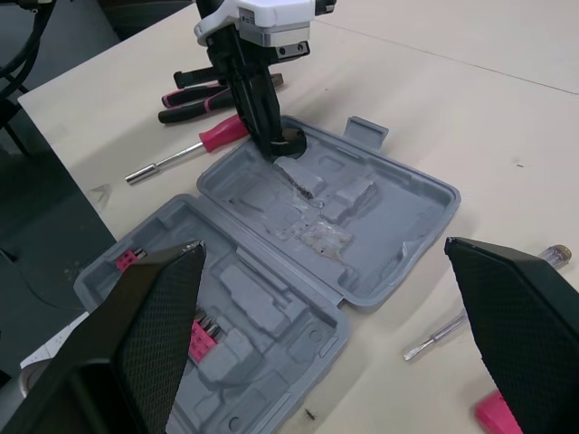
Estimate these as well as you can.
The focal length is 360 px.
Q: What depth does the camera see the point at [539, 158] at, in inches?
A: 11.4 inches
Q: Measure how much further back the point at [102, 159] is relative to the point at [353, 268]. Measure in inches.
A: 6.4 inches
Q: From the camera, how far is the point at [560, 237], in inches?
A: 9.7 inches
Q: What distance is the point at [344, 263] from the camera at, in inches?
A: 10.2 inches
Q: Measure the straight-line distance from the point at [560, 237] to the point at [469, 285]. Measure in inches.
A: 8.3 inches
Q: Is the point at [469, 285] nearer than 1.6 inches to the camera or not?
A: No
